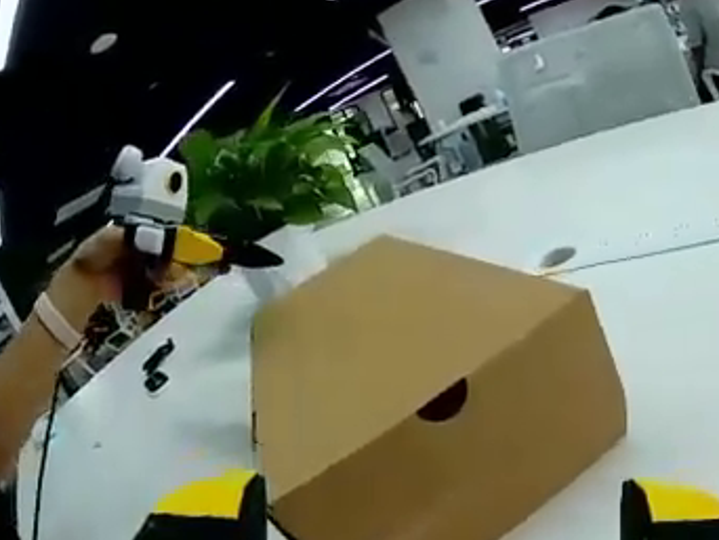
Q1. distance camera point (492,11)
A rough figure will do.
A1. It's roughly 474 cm from the lens.

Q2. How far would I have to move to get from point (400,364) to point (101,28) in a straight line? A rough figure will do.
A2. The distance is about 368 cm.

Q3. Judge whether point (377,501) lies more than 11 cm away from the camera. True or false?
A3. True.

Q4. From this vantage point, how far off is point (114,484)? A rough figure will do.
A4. The camera is 46 cm from point (114,484).

